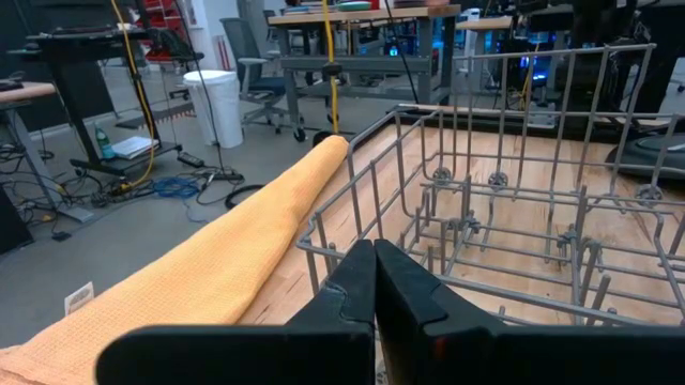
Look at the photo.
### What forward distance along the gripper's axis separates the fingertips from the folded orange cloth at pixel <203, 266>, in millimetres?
About 182 millimetres

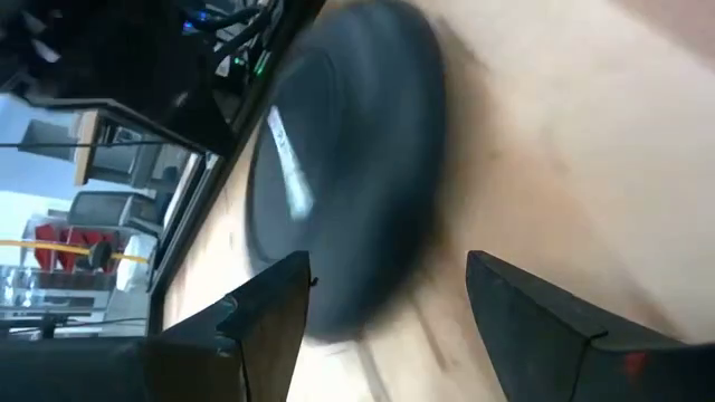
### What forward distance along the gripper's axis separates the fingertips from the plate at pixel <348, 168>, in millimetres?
About 70 millimetres

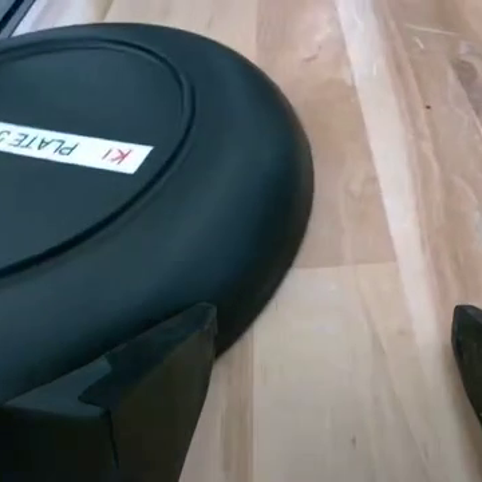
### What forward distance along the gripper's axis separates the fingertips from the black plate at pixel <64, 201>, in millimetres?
About 15 millimetres

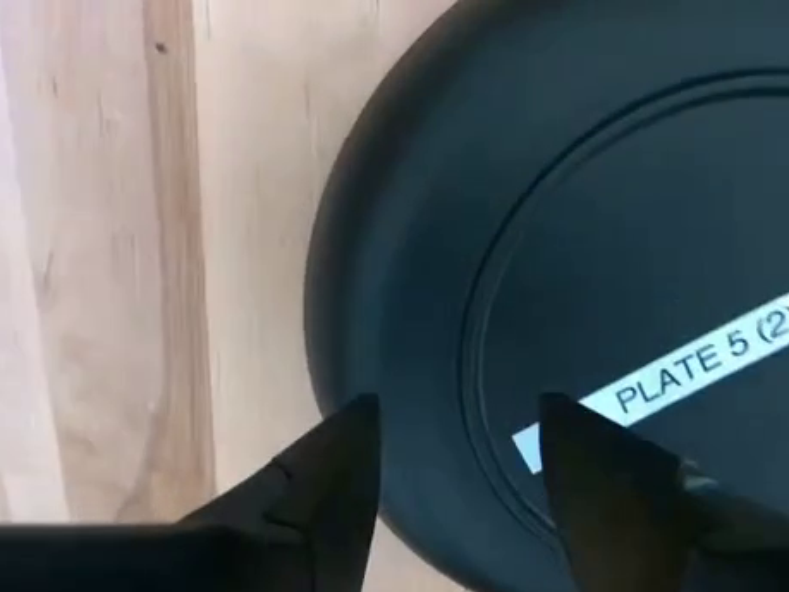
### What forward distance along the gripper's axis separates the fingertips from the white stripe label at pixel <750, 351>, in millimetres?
About 26 millimetres

